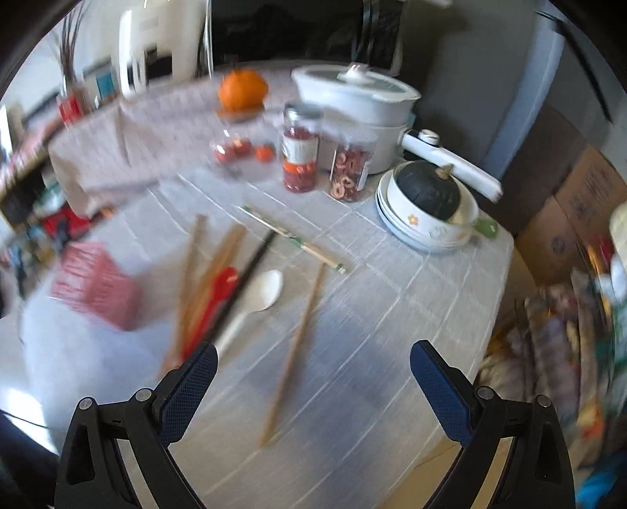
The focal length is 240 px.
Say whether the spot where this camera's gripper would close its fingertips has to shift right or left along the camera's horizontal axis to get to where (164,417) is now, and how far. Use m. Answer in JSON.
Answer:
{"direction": "left", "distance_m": 0.051}

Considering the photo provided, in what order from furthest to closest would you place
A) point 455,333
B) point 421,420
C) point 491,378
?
point 491,378 > point 455,333 > point 421,420

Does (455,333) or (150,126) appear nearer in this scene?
(455,333)

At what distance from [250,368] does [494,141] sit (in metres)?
0.678

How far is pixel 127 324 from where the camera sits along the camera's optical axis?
235 mm

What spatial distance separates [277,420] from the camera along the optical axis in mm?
205

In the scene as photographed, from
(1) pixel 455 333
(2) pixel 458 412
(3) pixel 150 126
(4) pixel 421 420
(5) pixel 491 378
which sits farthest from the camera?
(3) pixel 150 126

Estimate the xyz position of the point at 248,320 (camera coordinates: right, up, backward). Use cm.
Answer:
(-7.4, -5.0, -25.9)

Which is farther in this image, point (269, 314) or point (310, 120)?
point (310, 120)

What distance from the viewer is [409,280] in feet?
0.998

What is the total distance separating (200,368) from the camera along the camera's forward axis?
89mm

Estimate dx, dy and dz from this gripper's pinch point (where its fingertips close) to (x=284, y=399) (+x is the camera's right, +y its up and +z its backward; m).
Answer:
(-0.032, -0.087, -0.088)

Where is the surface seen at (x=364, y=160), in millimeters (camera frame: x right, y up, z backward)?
(75, 174, -333)

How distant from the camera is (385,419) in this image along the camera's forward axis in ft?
0.694

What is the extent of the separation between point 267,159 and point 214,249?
228 millimetres

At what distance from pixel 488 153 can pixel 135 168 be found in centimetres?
94.2

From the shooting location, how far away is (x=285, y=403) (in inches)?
8.47

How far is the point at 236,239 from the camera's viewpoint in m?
0.316

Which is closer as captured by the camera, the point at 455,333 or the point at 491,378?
the point at 455,333

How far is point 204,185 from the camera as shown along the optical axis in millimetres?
376

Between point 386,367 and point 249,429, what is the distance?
0.521 feet

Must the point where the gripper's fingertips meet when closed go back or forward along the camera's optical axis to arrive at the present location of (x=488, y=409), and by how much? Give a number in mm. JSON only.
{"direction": "back", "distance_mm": 74}

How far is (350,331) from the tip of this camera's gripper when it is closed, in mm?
141

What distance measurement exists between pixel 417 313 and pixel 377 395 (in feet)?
0.368

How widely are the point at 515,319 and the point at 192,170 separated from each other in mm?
727

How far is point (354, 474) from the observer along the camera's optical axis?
178 millimetres

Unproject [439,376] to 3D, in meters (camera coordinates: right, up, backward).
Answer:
(0.049, -0.040, -0.080)
